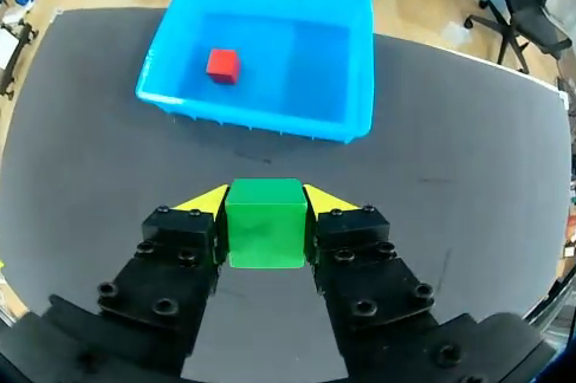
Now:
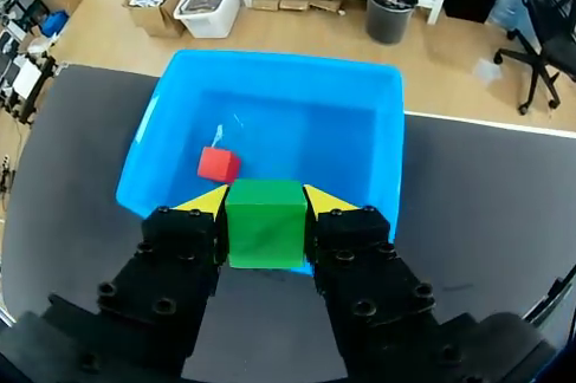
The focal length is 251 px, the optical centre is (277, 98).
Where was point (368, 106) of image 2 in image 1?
[344, 24]
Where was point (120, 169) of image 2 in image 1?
[124, 91]
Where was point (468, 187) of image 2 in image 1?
[431, 96]
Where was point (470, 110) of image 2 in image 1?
hidden
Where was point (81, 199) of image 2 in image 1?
[83, 128]
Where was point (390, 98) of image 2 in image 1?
[362, 17]
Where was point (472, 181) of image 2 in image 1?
[434, 92]
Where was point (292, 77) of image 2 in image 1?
out of view
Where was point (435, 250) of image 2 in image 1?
[408, 144]
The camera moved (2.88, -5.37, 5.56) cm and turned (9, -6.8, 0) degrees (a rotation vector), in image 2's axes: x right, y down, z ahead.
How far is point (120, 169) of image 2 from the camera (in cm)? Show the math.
In image 1: (124, 91)
Lens distortion: too large to triangulate
Estimated depth ≈ 27.0 cm
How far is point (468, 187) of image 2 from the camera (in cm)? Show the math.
In image 1: (431, 96)
Lens distortion: too large to triangulate
Estimated depth ≈ 19.0 cm
